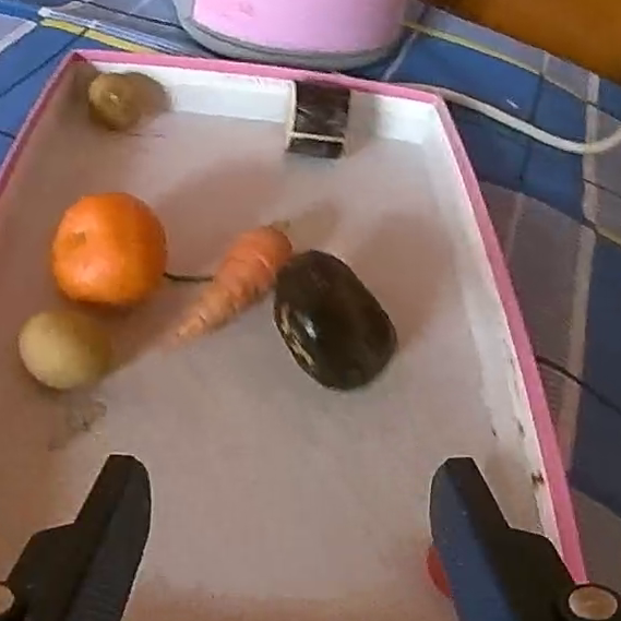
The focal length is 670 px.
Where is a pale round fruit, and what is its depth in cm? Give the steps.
Position in the image: (63, 347)
Edge pixels: (58, 310), (70, 391)
Apparent size = sqrt((70 - 58)^2 + (391 - 310)^2) = 82 px
Real size ≈ 2.5 cm
Distance = focal length * real size / apparent size = 670 * 2.5 / 82 = 20.4 cm
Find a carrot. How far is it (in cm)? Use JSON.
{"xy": [237, 278], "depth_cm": 23.5}
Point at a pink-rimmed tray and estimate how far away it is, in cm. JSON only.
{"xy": [439, 297], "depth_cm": 26.3}
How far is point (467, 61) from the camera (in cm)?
42.2
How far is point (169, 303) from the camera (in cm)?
24.0
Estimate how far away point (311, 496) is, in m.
0.20
